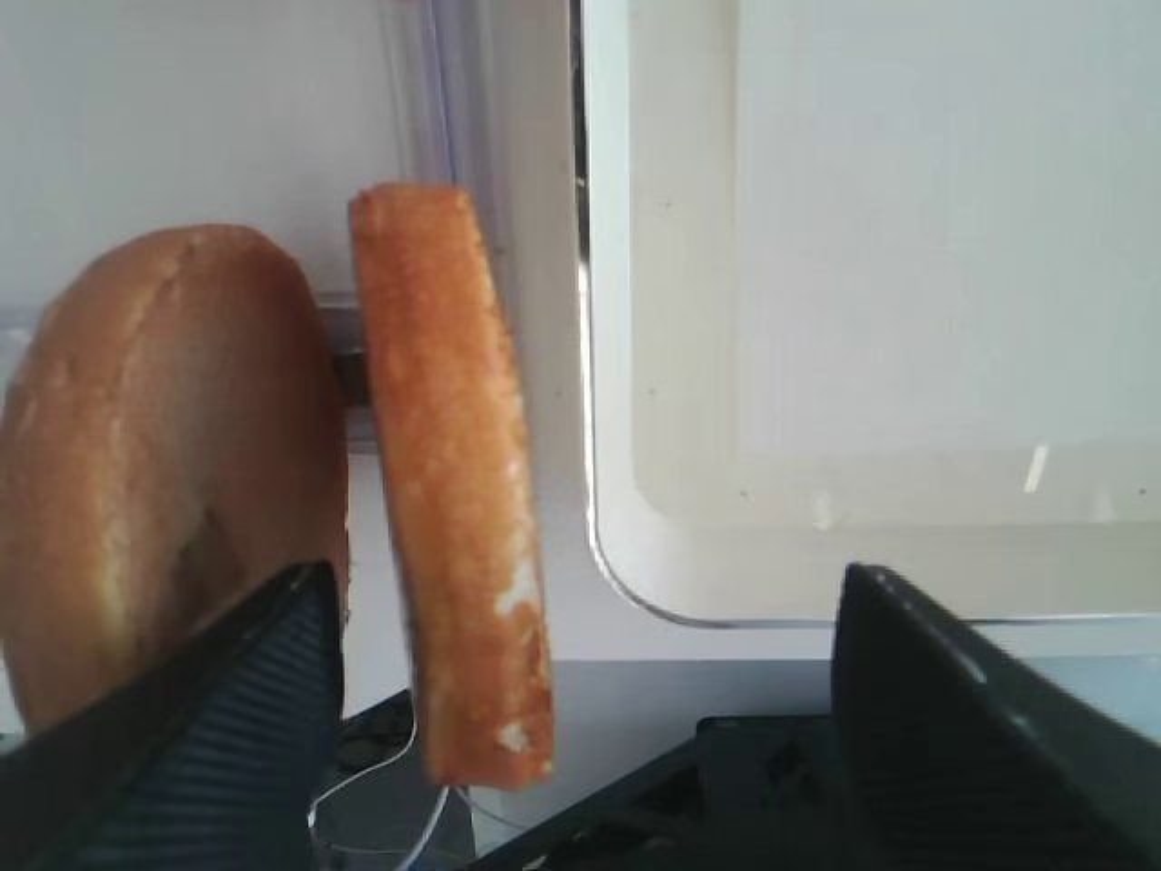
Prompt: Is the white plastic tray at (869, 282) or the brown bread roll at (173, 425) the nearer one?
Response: The brown bread roll

